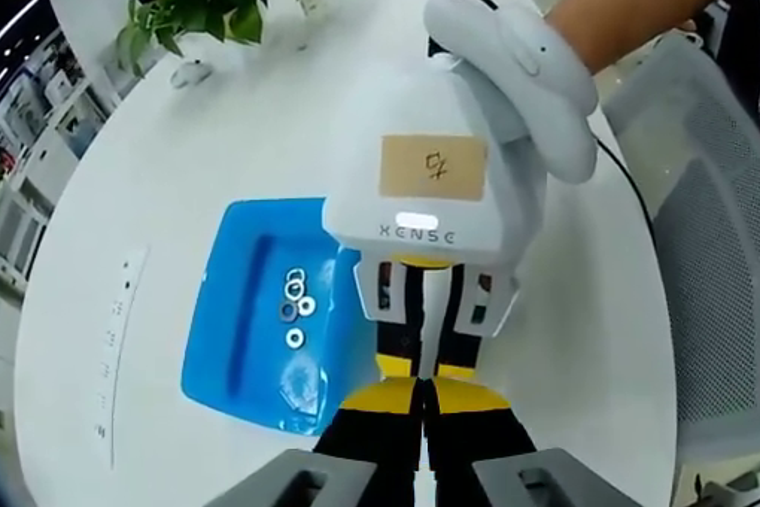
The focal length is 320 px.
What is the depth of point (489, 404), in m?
0.080
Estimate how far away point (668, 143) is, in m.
0.300
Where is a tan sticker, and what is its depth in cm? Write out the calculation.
Position in the image: (423, 166)
Opposite edges: (382, 163), (485, 169)
Size in pixels = √((485 - 382)² + (169 - 163)²) = 103 px
Real size ≈ 2.5 cm
Distance = focal length × real size / size in pixels = 320 × 2.5 / 103 = 7.8 cm
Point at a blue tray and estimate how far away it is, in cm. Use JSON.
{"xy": [242, 369], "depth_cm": 21.4}
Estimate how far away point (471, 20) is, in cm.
6.3
